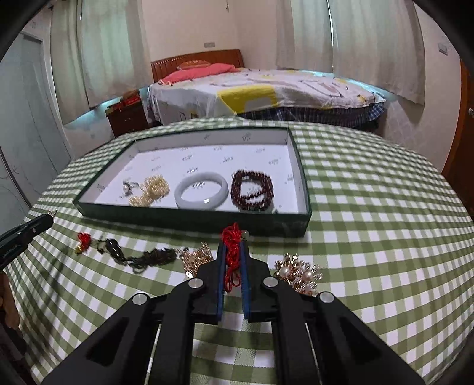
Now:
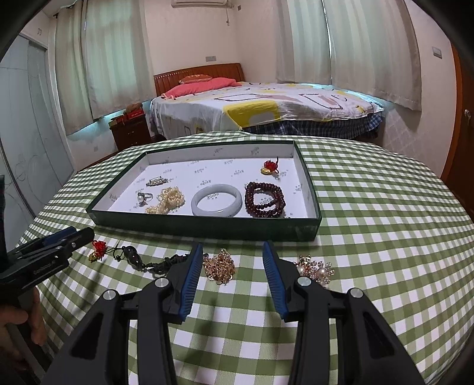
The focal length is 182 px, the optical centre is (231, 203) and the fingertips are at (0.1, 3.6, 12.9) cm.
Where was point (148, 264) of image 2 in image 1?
[128, 258]
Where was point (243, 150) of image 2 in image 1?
[233, 136]
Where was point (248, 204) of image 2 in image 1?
[234, 194]
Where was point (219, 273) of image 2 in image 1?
[198, 269]
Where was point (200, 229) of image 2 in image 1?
[182, 221]
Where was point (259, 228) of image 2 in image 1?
[244, 222]
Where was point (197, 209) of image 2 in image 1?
[180, 200]
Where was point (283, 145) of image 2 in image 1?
[276, 131]
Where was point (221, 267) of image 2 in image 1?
[200, 263]
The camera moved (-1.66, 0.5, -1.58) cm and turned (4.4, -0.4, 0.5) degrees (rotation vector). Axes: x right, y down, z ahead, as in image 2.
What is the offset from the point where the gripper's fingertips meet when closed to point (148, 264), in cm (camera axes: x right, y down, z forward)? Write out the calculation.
Same point in image 1: (128, 258)
Lens distortion: too large to triangulate
Depth ≈ 17.0 cm
Right of the camera ≈ -8.7 cm
Down from the camera ≈ 6.5 cm
Offset = (right, down, depth) - fingertips = (-8.7, 6.5, 17.0) - (0.1, 3.6, 12.9) = (-8.8, 2.9, 4.1) cm
Between the fingers? no
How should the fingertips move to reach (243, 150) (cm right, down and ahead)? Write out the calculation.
Same point in image 1: (233, 136)
Lens distortion: small
Without the rotation = (233, 136) rotated by (-4.4, 0.4, -0.5) degrees = (234, 151)
Shift in x = 234 - 243 = -9 px, too small to triangulate
Depth ≈ 34.3 cm
Right of the camera ≈ 2.2 cm
Down from the camera ≈ -10.3 cm
Offset = (right, down, depth) - fingertips = (2.2, -10.3, 34.3) - (0.1, 3.6, 12.9) = (2.1, -13.9, 21.4) cm
Between the fingers? no
